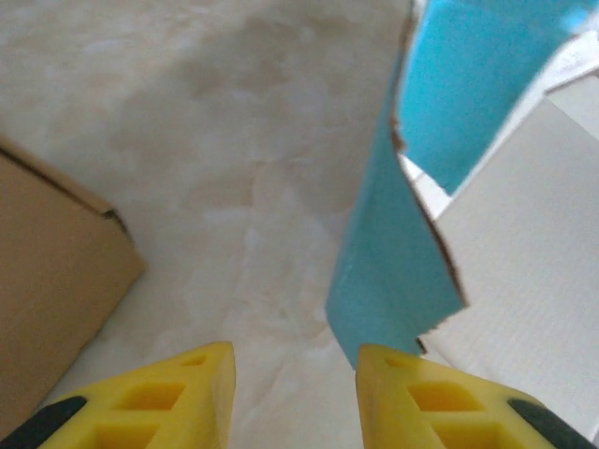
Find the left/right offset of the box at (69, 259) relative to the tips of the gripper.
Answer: left by 7.7 centimeters
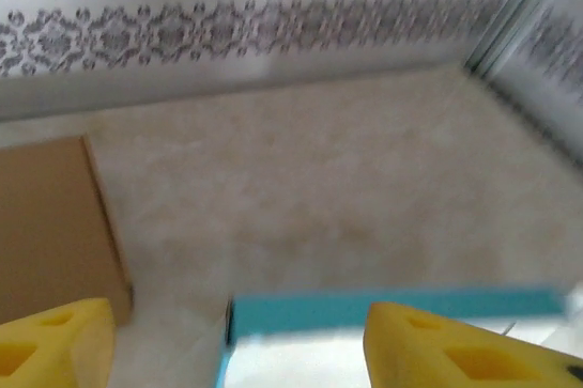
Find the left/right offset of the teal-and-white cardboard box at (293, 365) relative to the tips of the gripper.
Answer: right by 3.5 centimeters
